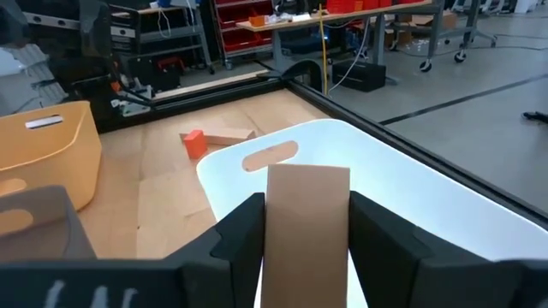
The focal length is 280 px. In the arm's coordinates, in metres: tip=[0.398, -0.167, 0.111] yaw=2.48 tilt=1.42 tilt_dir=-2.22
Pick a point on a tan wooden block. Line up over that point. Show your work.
Tan wooden block: pixel (306, 231)
Spot straight below the gripper: (300, 202)
Error right in the image ≈ 0.001 m
Error up in the image ≈ -0.016 m
Image right, in the arm's axes = (cos(yaw), sin(yaw)) = (cos(2.48), sin(2.48)) = (-0.789, 0.614)
Image up, in the arm's axes = (-sin(yaw), cos(yaw)) = (-0.614, -0.789)
Move = error right × image right + error up × image up = 0.001 × (-0.789, 0.614) + (-0.016) × (-0.614, -0.789) = (0.009, 0.013) m
New position = tip + move = (0.398, -0.167) + (0.009, 0.013) = (0.407, -0.154) m
Distance to move = √(0.009² + 0.013²) = 0.016 m
Lined up before moving (within 0.02 m)? 0.016 < 0.02, so yes
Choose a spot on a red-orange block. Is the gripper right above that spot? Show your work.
Red-orange block: pixel (194, 144)
Spot straight below the gripper: (300, 202)
Error right in the image ≈ -0.128 m
Error up in the image ≈ 0.248 m
Image right, in the arm's axes = (cos(yaw), sin(yaw)) = (cos(2.48), sin(2.48)) = (-0.789, 0.614)
Image up, in the arm's axes = (-sin(yaw), cos(yaw)) = (-0.614, -0.789)
Move = error right × image right + error up × image up = -0.128 × (-0.789, 0.614) + 0.248 × (-0.614, -0.789) = (-0.051, -0.274) m
New position = tip + move = (0.398, -0.167) + (-0.051, -0.274) = (0.347, -0.441) m
Distance to move = √((-0.051)² + (-0.274)²) = 0.279 m
Lined up (within 0.02 m)? 0.279 ≥ 0.02, so no
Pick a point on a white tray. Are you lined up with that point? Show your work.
White tray: pixel (411, 184)
Spot straight below the gripper: (300, 202)
Error right in the image ≈ 0.079 m
Error up in the image ≈ 0.071 m
Image right, in the arm's axes = (cos(yaw), sin(yaw)) = (cos(2.48), sin(2.48)) = (-0.789, 0.614)
Image up, in the arm's axes = (-sin(yaw), cos(yaw)) = (-0.614, -0.789)
Move = error right × image right + error up × image up = 0.079 × (-0.789, 0.614) + 0.071 × (-0.614, -0.789) = (-0.106, -0.008) m
New position = tip + move = (0.398, -0.167) + (-0.106, -0.008) = (0.292, -0.175) m
Distance to move = √((-0.106)² + (-0.008)²) = 0.106 m
Lined up (within 0.02 m)? 0.106 ≥ 0.02, so no
